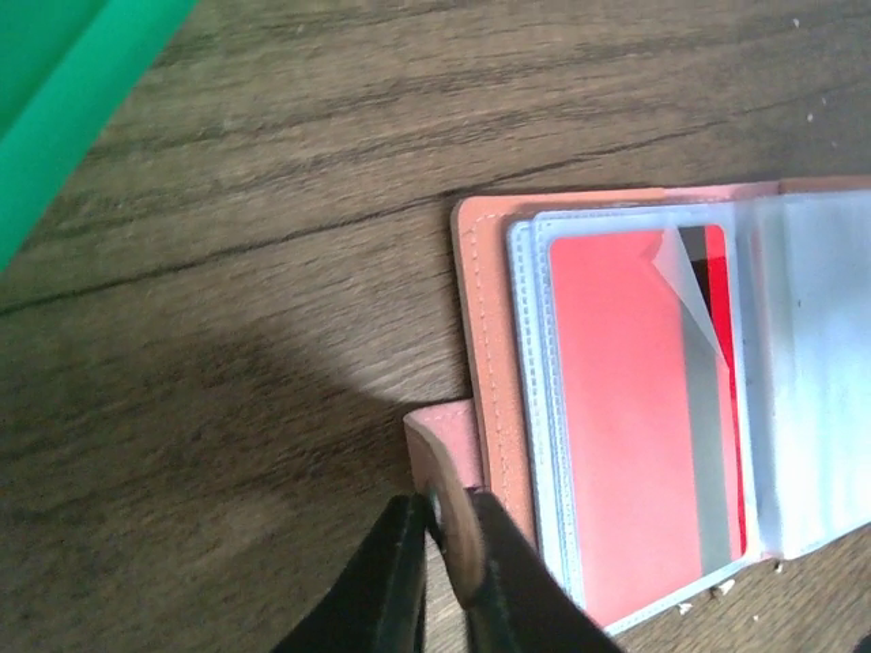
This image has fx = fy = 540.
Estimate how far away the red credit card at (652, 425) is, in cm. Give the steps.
True span ≈ 8.5 cm
Endpoints: (636, 231), (667, 593)
Span in the image = √((667 - 636)² + (593 - 231)²) = 363 px
Distance = focal length × true span / span in the image = 540 × 8.5 / 363 = 12.6 cm
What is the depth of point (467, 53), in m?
0.111
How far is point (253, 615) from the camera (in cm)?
9.5
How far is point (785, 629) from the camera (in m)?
0.160
